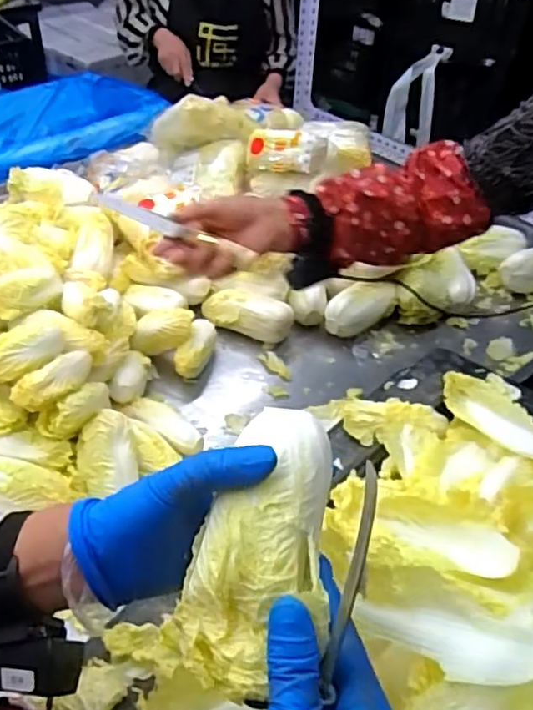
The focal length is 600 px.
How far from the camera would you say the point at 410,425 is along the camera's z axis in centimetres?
65.9

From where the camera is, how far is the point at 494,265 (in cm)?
120.6

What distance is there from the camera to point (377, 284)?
105.0 centimetres

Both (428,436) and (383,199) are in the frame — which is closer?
(428,436)

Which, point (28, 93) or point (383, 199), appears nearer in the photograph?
point (383, 199)

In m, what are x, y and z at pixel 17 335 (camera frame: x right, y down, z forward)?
(-0.302, -0.023, 0.692)

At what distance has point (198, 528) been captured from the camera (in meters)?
0.34

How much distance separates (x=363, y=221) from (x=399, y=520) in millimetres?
379

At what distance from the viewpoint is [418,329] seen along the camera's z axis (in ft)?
3.53

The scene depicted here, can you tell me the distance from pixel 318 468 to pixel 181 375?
60.2cm

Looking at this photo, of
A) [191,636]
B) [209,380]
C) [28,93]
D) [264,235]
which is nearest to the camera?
[191,636]

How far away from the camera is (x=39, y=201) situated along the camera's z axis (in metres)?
1.09

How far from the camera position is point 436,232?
0.81 m

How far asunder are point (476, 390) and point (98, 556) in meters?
0.49

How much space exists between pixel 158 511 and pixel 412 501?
0.958 ft

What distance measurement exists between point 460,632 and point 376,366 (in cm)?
64.0

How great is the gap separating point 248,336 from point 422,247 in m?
0.33

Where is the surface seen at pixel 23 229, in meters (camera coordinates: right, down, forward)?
(-0.394, -0.202, 0.926)

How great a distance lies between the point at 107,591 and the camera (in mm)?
350

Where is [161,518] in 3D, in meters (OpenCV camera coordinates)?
(-0.062, 0.093, 0.342)

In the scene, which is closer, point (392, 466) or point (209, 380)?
point (392, 466)

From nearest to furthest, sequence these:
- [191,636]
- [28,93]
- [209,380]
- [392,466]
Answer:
[191,636], [392,466], [209,380], [28,93]

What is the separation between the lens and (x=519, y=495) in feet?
1.76
